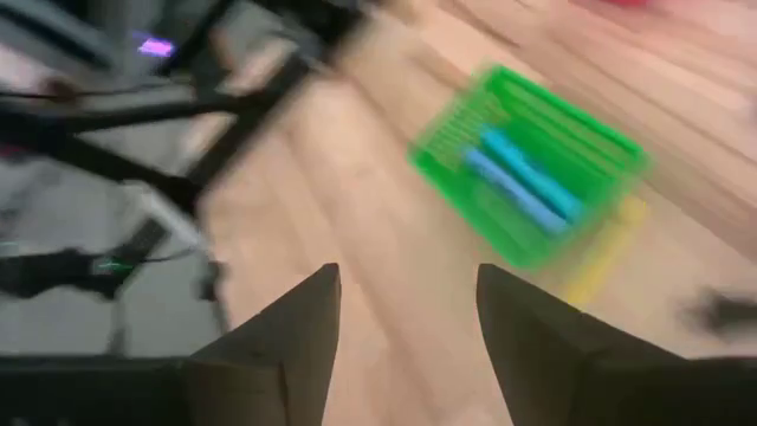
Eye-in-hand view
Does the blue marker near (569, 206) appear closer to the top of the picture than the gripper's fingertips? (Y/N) Y
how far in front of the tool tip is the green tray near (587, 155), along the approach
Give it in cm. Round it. About 20 cm
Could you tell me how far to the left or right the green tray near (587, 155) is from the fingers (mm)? Right: 158 mm
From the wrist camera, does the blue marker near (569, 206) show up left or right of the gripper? Right
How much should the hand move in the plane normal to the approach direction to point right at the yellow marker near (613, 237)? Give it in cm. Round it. Right: 17 cm; down: 6 cm
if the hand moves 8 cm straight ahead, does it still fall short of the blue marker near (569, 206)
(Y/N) Y
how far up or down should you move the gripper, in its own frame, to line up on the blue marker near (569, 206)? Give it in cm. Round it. Down: 4 cm
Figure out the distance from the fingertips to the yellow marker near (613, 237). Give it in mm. About 247 mm
